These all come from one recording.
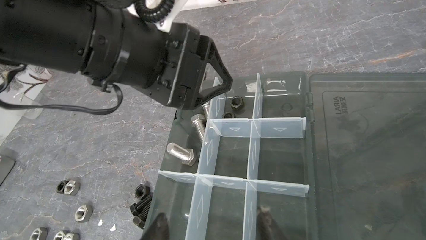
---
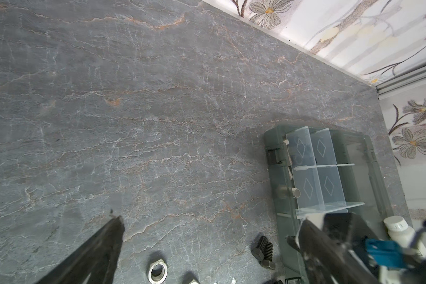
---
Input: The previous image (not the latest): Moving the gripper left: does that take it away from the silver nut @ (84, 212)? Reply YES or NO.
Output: NO.
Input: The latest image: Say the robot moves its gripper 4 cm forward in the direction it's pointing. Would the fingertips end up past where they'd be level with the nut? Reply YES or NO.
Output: NO.
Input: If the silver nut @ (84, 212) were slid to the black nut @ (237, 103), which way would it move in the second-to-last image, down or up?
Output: Up.
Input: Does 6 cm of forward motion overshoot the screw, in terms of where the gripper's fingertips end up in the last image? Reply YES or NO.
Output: NO.
